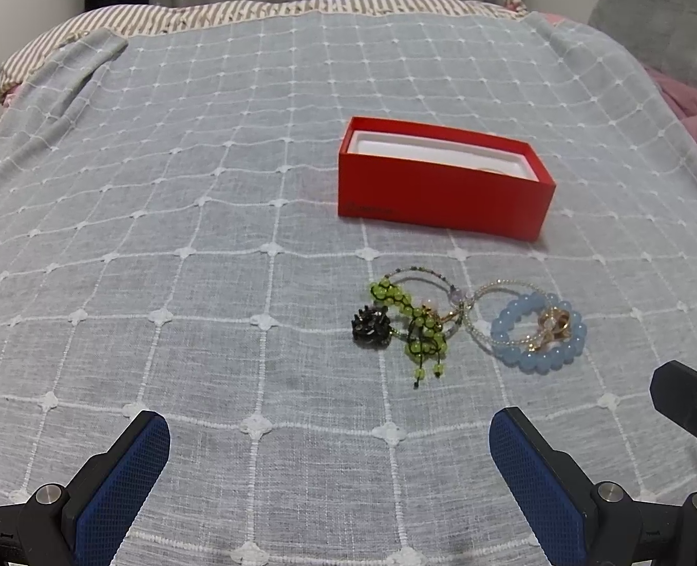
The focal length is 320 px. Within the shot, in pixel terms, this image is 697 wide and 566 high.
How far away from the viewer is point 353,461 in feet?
0.557

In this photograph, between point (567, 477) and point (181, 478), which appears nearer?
point (567, 477)

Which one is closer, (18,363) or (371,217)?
(18,363)

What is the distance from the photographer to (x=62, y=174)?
40.8 centimetres

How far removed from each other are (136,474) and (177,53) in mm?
909

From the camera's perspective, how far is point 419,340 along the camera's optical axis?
0.726ft

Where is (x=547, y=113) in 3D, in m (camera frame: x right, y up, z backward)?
(0.368, 0.312, -0.571)

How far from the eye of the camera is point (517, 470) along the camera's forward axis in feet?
0.277

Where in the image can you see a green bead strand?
[415, 329]

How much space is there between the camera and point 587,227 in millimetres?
326

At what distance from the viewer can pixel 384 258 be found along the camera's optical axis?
0.279m

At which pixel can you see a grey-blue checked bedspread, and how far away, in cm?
(176, 208), 32.6 cm

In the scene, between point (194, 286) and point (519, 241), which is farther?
point (519, 241)

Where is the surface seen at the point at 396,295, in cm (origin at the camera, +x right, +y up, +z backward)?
(3.1, -0.8, -24.0)

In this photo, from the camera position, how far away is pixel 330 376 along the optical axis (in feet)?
0.675

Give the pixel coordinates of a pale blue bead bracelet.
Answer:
(538, 334)

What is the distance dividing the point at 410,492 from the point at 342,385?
70mm

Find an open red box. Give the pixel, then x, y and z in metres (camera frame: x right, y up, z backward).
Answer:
(443,193), at (0.076, 0.071, -0.286)

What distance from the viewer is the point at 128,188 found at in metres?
0.361

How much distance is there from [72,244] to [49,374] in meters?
0.157

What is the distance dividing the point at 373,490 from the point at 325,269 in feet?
0.515
